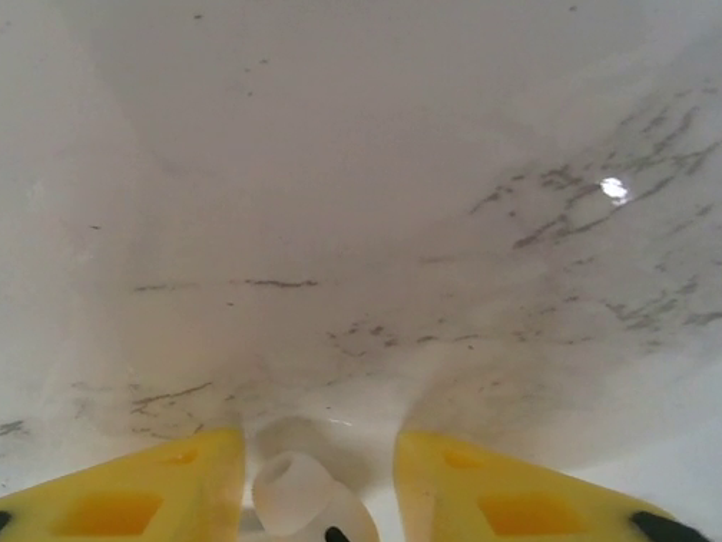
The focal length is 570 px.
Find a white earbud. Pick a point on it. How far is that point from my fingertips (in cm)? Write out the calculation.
Where the fingertips would meet: pixel (321, 454), depth ≈ 9.3 cm
White earbud: pixel (321, 528), depth ≈ 8.4 cm
Ahead = object depth - fingertip depth = 8.4 - 9.3 = -0.9 cm
Right of the fingertips ≈ 0.0 cm
Down from the fingertips ≈ 0.8 cm
Total distance = √(ahead² + right² + down²) = √((-0.9)² + 0.0² + 0.8²) = 1.2 cm
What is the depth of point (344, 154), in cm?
7.0
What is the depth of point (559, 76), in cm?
6.6
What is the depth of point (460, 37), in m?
0.064
